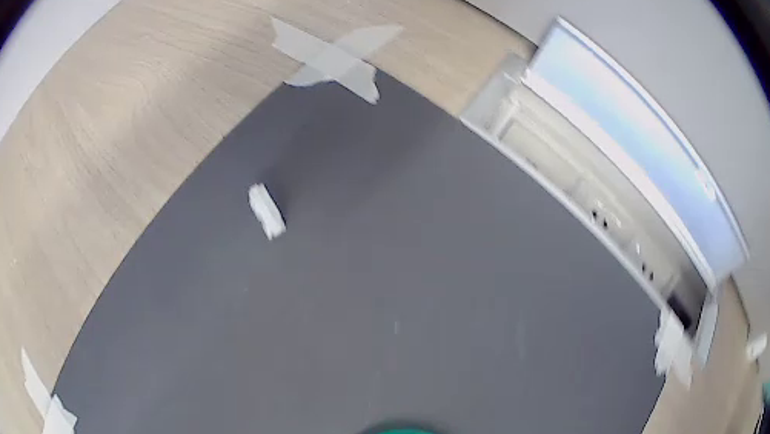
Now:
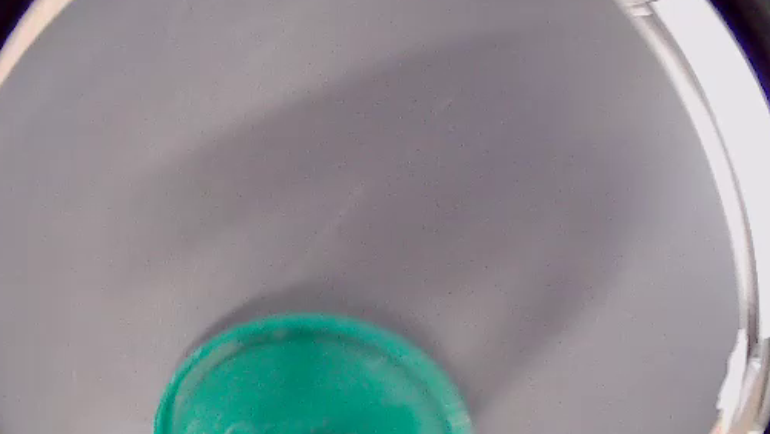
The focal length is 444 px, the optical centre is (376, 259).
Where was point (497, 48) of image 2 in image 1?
[409, 270]
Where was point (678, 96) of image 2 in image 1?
[547, 190]
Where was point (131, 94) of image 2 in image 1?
[238, 367]
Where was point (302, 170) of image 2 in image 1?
[345, 379]
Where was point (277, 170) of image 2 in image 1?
[335, 383]
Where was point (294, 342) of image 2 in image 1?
out of view
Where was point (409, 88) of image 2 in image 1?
[374, 322]
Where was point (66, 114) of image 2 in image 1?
[194, 382]
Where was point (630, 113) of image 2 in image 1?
[501, 251]
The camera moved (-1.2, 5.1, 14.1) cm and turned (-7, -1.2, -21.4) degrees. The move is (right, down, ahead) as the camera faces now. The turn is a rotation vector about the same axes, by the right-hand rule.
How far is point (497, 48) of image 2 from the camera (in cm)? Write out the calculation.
In image 1: (409, 270)
Lens distortion: too large to triangulate
Estimated depth ≈ 11.8 cm
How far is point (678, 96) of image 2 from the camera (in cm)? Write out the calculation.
In image 1: (547, 190)
Lens distortion: too large to triangulate
Estimated depth ≈ 14.1 cm
